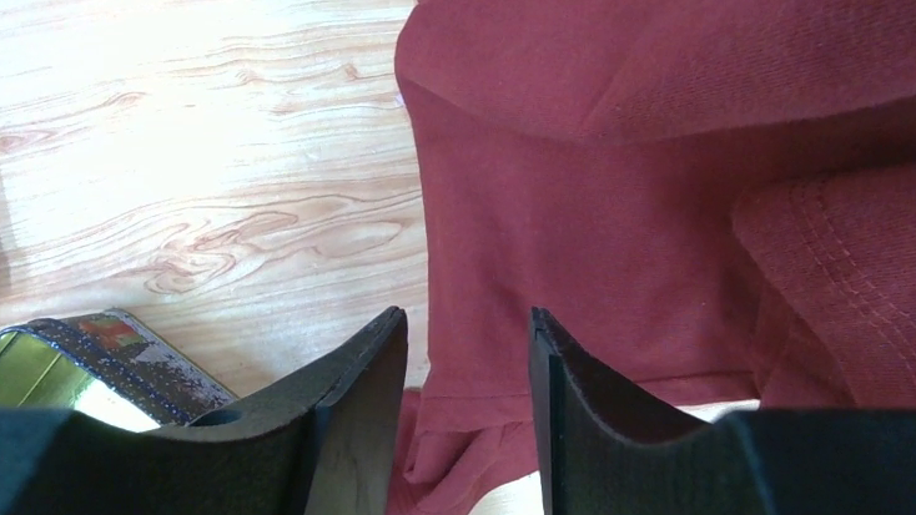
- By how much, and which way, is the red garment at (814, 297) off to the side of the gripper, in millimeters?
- Right 78 mm.
